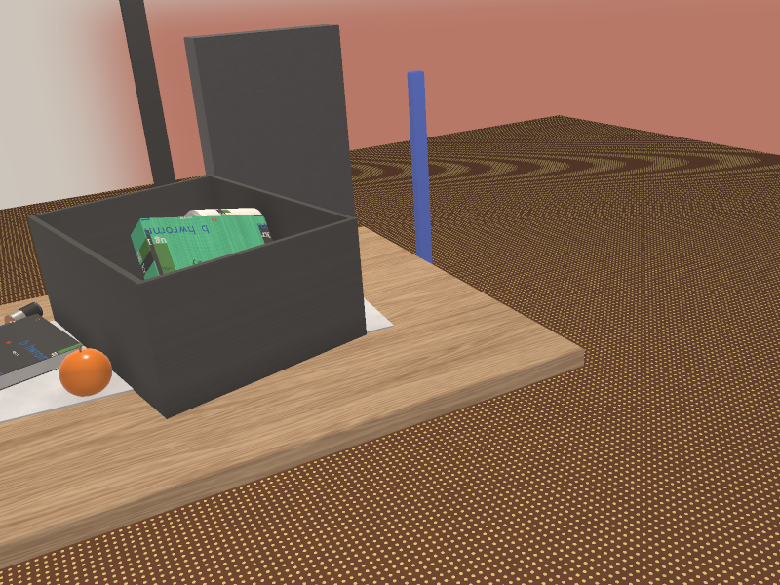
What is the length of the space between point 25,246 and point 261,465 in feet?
12.98

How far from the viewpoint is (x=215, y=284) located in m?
0.86

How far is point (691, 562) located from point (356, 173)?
404.6cm

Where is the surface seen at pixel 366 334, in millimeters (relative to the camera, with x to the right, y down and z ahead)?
(-33, 59, 1038)

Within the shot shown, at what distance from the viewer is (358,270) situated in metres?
1.00

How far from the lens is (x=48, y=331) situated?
3.479 ft

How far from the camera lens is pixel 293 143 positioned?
4.02 meters

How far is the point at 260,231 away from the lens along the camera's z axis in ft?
3.37

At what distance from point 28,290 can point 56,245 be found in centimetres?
285.3

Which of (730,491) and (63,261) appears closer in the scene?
(63,261)

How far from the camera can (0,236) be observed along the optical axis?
4.42m

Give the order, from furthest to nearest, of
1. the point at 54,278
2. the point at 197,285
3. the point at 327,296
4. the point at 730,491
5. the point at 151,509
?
the point at 730,491 > the point at 54,278 > the point at 327,296 > the point at 197,285 > the point at 151,509

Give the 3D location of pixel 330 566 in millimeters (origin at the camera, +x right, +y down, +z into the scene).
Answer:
(-141, 644, 1741)

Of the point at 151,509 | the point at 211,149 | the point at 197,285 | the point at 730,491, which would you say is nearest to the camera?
the point at 151,509

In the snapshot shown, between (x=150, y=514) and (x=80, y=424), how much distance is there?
0.607 feet

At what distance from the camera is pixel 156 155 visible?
3.09 meters

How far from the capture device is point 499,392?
36.04 inches

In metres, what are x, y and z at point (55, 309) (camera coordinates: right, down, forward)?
(-0.508, 0.026, 1.125)

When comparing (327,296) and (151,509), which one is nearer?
(151,509)

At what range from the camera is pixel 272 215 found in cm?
112.6

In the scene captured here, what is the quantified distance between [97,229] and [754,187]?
417.9 cm

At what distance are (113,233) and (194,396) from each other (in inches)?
16.23

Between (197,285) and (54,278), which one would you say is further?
(54,278)
